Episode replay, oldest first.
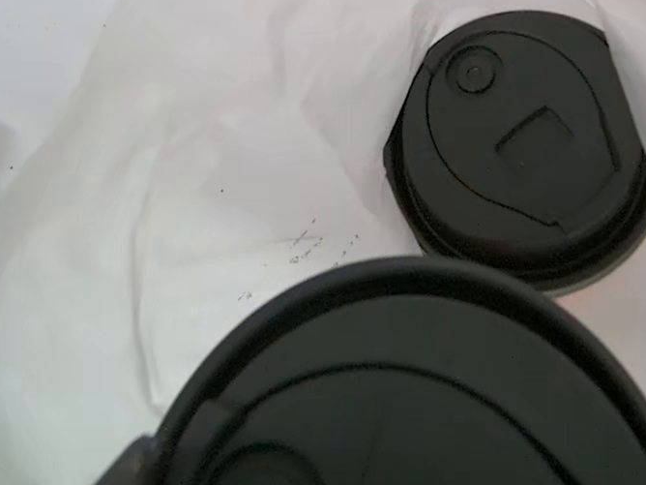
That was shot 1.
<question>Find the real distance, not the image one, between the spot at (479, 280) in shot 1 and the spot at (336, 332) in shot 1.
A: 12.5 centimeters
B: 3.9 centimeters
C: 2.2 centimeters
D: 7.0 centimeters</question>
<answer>C</answer>
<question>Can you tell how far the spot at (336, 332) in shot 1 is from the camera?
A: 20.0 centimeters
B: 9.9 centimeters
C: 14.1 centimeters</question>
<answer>B</answer>
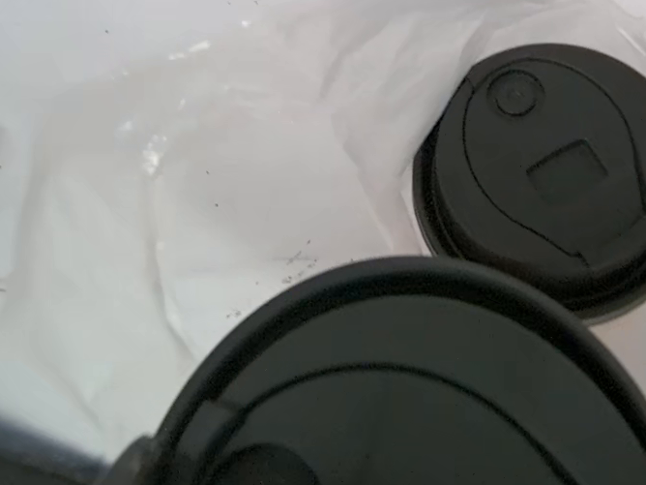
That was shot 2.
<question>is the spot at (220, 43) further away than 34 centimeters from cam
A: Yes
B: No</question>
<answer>A</answer>
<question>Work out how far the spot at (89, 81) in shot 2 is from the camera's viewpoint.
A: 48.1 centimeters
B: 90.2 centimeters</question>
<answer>A</answer>
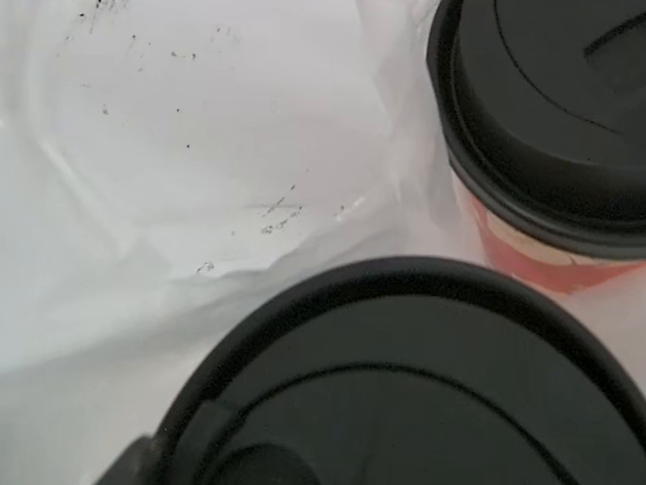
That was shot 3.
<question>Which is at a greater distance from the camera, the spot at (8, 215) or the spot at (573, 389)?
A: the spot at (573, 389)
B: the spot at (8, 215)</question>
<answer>B</answer>
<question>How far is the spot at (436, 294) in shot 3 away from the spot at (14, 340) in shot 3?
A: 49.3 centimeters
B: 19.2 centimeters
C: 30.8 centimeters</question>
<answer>C</answer>
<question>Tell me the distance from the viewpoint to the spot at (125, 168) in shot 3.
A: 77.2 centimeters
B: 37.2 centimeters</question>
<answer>B</answer>
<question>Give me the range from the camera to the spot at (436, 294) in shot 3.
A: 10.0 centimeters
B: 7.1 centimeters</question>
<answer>A</answer>
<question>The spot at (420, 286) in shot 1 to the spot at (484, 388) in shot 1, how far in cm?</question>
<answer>1.7 centimeters</answer>
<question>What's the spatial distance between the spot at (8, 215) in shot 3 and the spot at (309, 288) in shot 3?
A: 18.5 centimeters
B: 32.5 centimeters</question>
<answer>B</answer>
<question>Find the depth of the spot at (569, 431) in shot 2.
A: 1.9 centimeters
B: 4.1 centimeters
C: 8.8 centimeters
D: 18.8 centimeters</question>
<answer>C</answer>
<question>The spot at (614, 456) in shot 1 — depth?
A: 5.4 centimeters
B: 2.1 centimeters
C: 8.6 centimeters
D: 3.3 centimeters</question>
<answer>C</answer>
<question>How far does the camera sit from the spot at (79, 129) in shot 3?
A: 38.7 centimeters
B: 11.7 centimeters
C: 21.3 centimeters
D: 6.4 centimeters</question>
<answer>A</answer>
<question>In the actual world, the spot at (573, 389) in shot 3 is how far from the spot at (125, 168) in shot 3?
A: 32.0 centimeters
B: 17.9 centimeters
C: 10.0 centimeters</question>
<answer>A</answer>
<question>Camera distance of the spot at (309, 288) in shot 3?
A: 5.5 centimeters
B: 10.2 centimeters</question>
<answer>B</answer>
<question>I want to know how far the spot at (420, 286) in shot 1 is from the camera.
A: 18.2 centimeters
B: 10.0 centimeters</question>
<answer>B</answer>
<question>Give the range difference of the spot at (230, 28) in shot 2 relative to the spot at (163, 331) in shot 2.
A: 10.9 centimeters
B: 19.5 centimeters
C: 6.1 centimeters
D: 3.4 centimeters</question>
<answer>C</answer>
